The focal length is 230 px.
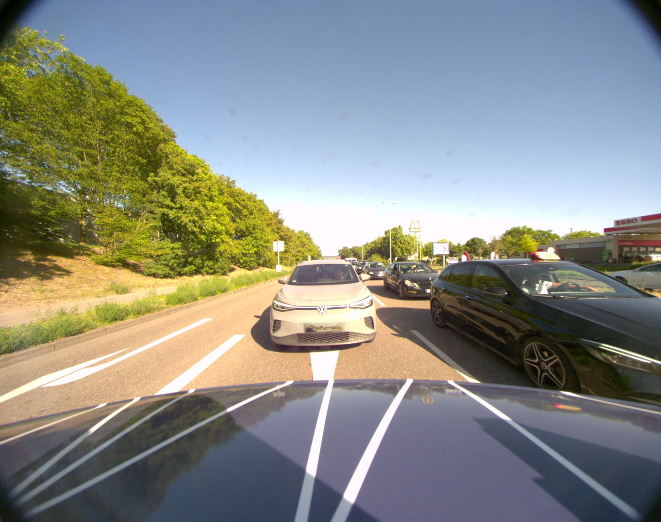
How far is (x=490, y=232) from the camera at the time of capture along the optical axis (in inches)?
1520

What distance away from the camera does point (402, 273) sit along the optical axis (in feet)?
38.8

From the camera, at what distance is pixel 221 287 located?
38.4ft

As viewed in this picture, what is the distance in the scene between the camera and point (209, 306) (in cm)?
972

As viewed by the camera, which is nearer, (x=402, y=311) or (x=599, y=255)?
(x=402, y=311)

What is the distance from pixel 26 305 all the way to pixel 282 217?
39380 mm

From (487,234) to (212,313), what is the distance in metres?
43.6

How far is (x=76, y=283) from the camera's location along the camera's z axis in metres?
10.4

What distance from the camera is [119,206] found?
16.3m

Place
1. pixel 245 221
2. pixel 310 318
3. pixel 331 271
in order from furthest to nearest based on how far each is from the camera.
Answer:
pixel 245 221, pixel 331 271, pixel 310 318

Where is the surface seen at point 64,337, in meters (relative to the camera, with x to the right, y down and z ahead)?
(-5.44, 1.50, 4.73)

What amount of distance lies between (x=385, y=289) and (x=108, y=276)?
14.5 metres

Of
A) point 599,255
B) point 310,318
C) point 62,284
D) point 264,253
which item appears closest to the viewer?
point 310,318

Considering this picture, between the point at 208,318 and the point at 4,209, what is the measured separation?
9971mm

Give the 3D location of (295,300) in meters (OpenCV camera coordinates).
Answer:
(-0.65, 0.66, 4.12)

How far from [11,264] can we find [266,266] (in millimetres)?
30974

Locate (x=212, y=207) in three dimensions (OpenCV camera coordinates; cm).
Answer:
(-861, -405, 1670)

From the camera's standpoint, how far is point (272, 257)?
1533 inches

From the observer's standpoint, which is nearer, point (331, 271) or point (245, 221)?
point (331, 271)

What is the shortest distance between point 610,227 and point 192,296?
53.7 metres

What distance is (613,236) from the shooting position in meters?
34.3

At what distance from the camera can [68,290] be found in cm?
961

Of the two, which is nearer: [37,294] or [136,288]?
[37,294]
